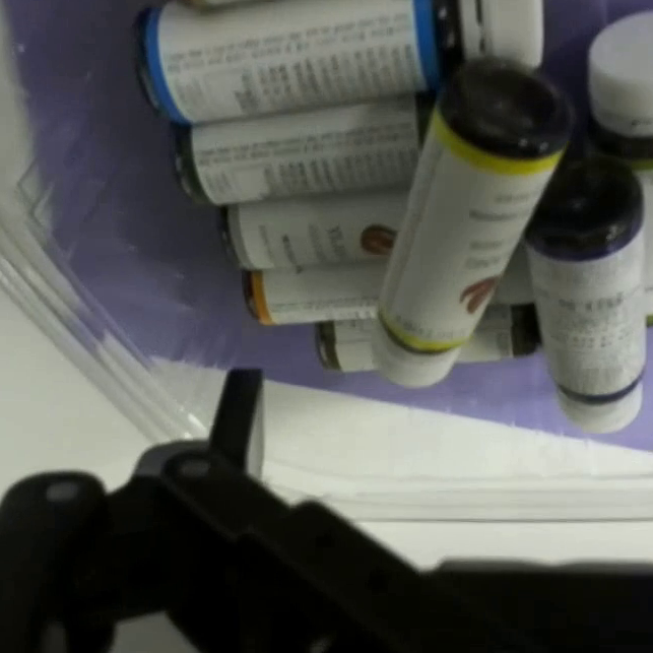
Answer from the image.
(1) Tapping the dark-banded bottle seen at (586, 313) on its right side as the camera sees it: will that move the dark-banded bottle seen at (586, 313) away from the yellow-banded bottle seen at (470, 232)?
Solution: No.
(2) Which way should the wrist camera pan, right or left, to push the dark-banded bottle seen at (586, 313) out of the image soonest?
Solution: Left.
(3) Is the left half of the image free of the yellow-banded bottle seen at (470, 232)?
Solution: Yes.
